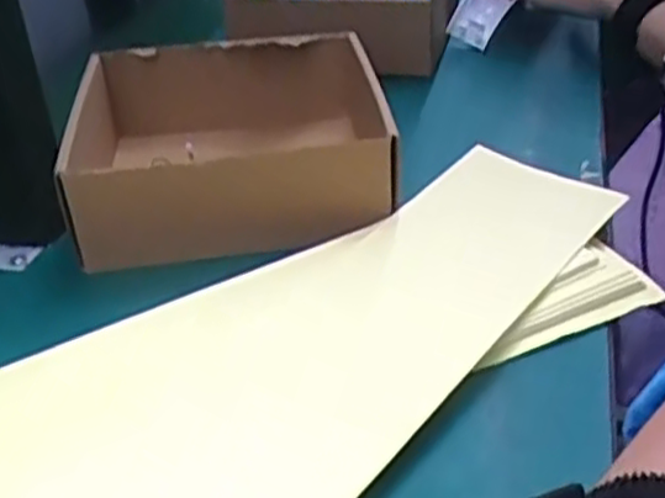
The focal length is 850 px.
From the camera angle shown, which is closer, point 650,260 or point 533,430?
point 533,430

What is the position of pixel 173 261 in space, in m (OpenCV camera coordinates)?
(-0.099, 0.008, 0.530)

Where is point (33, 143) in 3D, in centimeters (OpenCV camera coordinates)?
(-18.0, -6.4, 51.6)

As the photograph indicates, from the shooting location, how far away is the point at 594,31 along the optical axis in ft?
2.606

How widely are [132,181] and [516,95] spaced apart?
482mm

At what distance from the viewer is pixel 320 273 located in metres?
0.505

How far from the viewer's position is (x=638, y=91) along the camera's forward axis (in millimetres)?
801

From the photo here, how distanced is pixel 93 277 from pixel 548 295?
0.894 feet

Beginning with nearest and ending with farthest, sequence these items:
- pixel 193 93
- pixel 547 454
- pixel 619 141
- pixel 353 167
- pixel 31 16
pixel 547 454 < pixel 353 167 < pixel 193 93 < pixel 619 141 < pixel 31 16

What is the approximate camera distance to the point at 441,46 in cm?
83.3

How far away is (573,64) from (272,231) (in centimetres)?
40.6

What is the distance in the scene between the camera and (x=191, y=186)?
0.501m

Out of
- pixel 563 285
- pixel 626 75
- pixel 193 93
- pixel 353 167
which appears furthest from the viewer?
pixel 626 75

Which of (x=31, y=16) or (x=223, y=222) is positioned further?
(x=31, y=16)

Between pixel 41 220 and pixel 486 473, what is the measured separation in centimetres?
32.4

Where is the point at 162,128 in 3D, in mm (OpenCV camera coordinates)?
(-141, -100, 709)

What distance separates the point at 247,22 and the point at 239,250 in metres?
0.310

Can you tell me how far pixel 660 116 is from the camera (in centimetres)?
83.3

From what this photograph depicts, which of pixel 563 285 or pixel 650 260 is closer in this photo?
pixel 563 285

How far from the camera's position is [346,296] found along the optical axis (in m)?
0.513

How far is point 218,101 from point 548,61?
1.068 ft

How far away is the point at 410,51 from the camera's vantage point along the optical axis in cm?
77.1

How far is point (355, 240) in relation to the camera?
0.500 m
